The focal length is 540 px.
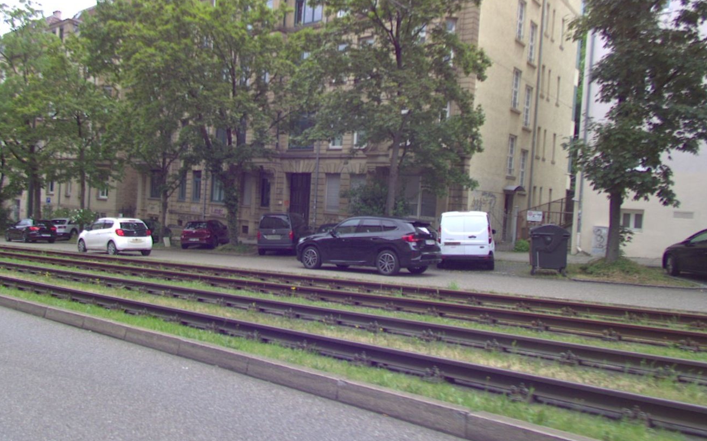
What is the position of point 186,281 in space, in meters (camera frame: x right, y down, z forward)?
(-3.40, 1.22, 10.75)

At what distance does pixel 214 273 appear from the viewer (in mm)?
11289

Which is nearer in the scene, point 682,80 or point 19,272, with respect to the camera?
point 19,272

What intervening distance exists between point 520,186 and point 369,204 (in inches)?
477

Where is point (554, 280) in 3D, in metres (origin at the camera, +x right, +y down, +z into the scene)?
(4.97, 1.45, 14.23)

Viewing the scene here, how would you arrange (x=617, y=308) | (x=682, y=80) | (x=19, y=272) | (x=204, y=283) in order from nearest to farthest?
(x=617, y=308)
(x=204, y=283)
(x=19, y=272)
(x=682, y=80)

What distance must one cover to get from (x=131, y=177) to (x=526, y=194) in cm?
2956

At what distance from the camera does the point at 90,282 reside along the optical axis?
34.3 ft

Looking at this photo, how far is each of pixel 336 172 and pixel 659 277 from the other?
16.8 m

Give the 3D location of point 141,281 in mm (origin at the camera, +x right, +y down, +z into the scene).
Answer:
(-4026, 1151, 9974)

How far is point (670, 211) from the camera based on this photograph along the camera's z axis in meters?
20.1

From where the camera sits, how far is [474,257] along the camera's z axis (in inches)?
682

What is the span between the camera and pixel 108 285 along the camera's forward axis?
10.1 m

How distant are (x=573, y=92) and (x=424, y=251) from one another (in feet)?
88.7

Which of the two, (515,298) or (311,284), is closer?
(515,298)

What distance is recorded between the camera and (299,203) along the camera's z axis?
30.7m

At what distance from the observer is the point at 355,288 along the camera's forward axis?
10.6 m

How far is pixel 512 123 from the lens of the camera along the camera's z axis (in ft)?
93.1

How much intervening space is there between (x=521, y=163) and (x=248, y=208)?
15.6 meters

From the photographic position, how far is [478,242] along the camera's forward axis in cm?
1730

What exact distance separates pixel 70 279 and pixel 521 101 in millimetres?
24543

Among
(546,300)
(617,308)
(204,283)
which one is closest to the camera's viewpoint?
(617,308)

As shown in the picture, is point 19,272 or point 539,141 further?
point 539,141
